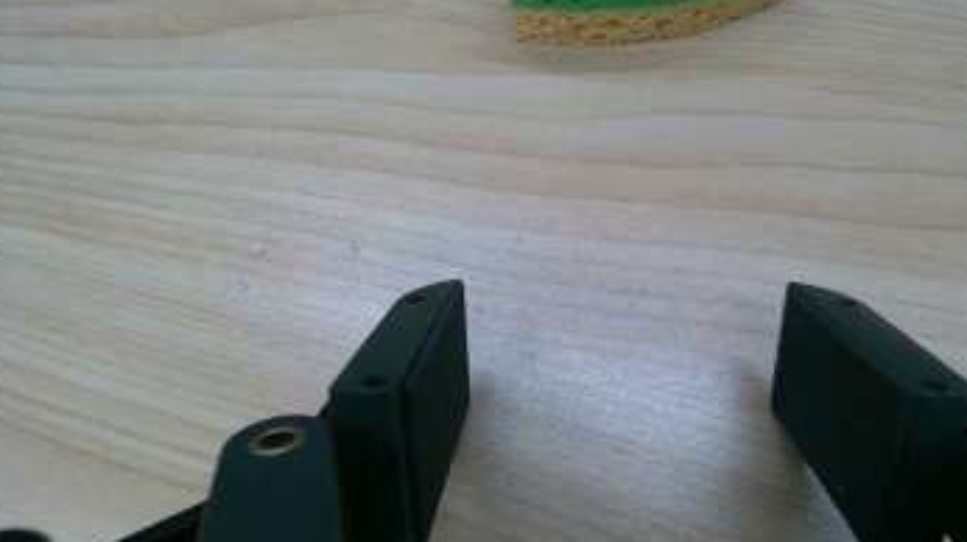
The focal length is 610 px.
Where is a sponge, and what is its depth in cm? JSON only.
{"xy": [579, 6], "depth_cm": 14.5}
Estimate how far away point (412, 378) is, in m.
0.069
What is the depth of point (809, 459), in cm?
8.7
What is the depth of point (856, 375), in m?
0.074
